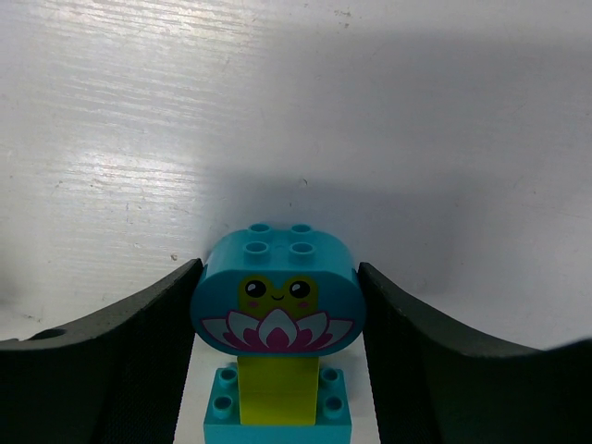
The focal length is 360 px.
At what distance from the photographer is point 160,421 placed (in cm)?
10.1

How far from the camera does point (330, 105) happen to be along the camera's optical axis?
0.129 meters

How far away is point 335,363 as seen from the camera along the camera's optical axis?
17.7cm

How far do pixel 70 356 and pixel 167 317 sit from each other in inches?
1.79

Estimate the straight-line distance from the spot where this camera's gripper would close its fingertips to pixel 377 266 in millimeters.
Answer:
42

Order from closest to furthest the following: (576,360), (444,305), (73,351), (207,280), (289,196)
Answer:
(576,360) → (73,351) → (207,280) → (289,196) → (444,305)

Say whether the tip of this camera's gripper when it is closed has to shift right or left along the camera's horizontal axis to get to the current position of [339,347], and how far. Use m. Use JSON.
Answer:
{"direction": "right", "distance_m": 0.022}

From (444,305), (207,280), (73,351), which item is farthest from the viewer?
(444,305)

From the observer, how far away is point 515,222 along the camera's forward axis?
14.6cm

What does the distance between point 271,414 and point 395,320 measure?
0.086 metres

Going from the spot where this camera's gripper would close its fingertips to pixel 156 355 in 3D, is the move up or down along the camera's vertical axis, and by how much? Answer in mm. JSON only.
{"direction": "down", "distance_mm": 18}

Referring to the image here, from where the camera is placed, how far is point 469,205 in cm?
14.3

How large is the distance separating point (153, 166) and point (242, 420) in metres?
0.110

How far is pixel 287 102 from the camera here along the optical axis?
12.8cm

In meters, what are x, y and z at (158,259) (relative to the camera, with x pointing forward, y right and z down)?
(0.155, -0.058, 0.015)

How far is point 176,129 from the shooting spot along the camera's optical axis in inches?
5.22

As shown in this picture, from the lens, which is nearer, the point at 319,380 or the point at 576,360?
the point at 576,360

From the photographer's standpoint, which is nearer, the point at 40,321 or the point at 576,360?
the point at 576,360

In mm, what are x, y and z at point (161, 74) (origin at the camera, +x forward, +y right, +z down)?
(125, -46, -52)

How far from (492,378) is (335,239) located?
0.099 metres

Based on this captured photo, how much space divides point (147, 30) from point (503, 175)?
139 mm

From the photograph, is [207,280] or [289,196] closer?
[207,280]

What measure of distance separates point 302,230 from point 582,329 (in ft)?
0.466

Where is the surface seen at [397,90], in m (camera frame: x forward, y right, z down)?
(0.126, 0.036, -0.047)

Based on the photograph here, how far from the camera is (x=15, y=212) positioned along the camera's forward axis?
146 millimetres

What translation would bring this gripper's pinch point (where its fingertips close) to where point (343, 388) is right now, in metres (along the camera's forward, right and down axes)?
(0.017, 0.029, 0.058)

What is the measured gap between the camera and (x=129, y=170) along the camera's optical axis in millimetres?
139
